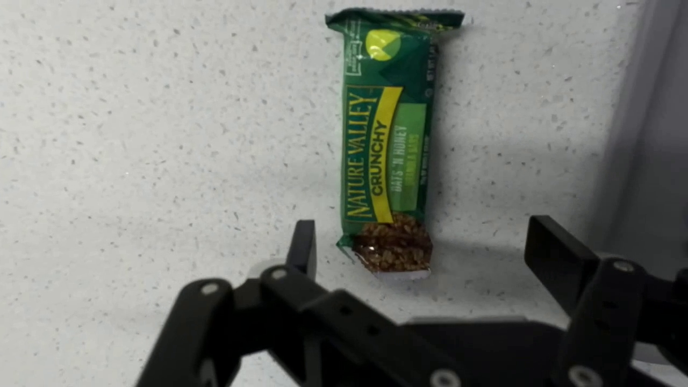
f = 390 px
The z-distance from the camera to the green Nature Valley granola bar at pixel (385,150) is 18.0cm.
Of point (143,195) and point (45,344), the more distant from the viewpoint is point (45,344).
Between point (406,142) and point (14,339), the nearer to the camera turns out to be point (406,142).
Between point (72,227) and point (113,362), the object deeper in the scene is point (113,362).
Point (69,239) sits 25.0cm from the camera.
Measured in 3D, the distance from the green Nature Valley granola bar at pixel (385,150) to point (69,239) is 21.3cm.
